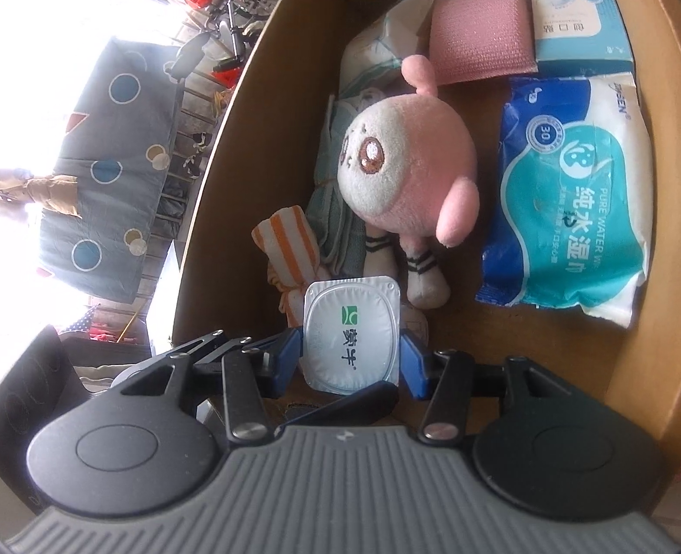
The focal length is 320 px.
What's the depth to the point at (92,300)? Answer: Somewhere near 1.965 m.
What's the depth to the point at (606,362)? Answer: Somewhere near 0.127 m.
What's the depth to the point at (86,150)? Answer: Somewhere near 1.579 m.
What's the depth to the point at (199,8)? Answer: Somewhere near 1.449 m.
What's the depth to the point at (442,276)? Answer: Somewhere near 0.197 m.
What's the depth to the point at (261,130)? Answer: Somewhere near 0.247 m.
